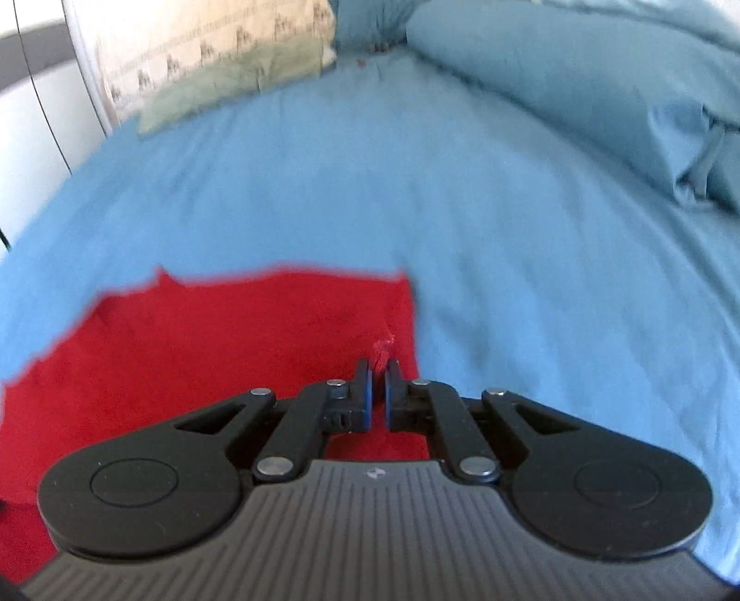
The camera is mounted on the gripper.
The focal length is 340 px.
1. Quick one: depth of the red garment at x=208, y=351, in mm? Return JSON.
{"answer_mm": 205}
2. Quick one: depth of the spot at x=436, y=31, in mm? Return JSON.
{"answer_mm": 651}
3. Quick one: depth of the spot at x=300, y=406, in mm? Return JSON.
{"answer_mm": 84}
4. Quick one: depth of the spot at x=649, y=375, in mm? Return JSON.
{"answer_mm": 178}
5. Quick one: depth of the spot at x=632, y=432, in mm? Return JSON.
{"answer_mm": 158}
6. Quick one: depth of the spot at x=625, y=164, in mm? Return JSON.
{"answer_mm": 322}
